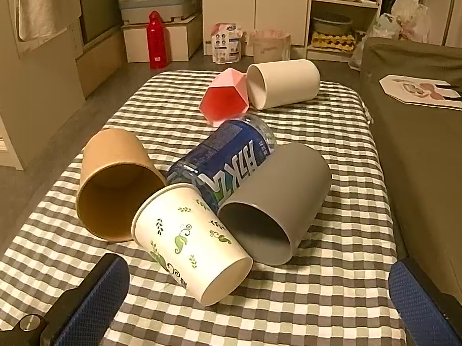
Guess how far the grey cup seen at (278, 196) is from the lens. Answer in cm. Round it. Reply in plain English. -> The depth is 24 centimeters.
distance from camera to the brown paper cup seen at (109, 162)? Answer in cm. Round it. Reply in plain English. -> That's 24 centimeters.
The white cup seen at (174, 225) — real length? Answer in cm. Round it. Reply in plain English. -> About 10 centimeters.
